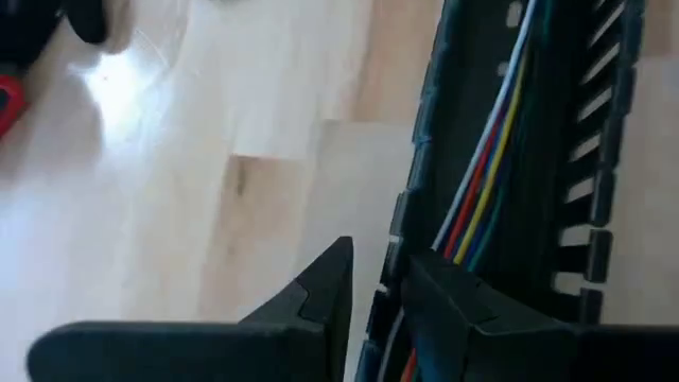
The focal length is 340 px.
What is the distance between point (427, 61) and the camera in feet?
0.496

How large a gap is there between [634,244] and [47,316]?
259 mm

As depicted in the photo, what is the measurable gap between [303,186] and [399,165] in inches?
1.68

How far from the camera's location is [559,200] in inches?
4.61

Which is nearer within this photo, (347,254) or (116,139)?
(347,254)

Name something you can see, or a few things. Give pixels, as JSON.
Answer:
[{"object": "cables", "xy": [490, 159]}]

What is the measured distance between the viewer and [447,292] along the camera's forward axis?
2.72 inches

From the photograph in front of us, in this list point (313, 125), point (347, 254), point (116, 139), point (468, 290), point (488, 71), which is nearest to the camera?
point (468, 290)

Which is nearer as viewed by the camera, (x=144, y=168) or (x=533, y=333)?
(x=533, y=333)

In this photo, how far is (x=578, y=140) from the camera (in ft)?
0.381

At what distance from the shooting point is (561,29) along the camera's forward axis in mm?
125

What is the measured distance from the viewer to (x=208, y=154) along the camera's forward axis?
0.168 meters

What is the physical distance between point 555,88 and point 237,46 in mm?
147

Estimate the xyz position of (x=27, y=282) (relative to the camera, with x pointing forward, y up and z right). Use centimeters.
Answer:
(17.7, -4.6, -16.4)

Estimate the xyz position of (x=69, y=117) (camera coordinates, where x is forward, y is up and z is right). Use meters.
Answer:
(0.194, 0.044, -0.156)

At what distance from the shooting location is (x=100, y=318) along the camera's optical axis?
0.535ft

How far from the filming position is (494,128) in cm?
12.3

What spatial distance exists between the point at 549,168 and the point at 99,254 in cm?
20.5
